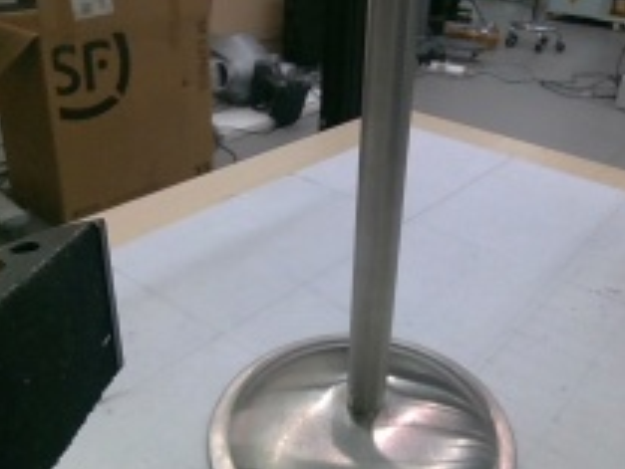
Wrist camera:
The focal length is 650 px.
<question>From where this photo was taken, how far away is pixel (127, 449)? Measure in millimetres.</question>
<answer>Its depth is about 313 millimetres.</answer>
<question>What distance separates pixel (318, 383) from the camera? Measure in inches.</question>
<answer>Somewhere near 13.6 inches.</answer>
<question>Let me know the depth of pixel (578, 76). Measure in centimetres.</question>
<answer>It's roughly 380.3 centimetres from the lens.</answer>
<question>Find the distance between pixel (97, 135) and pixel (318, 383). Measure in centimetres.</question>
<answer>Just about 159.1 centimetres.</answer>
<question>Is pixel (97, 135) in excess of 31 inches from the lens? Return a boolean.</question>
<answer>true</answer>
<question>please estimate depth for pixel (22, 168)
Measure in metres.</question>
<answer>Approximately 1.856 metres.</answer>
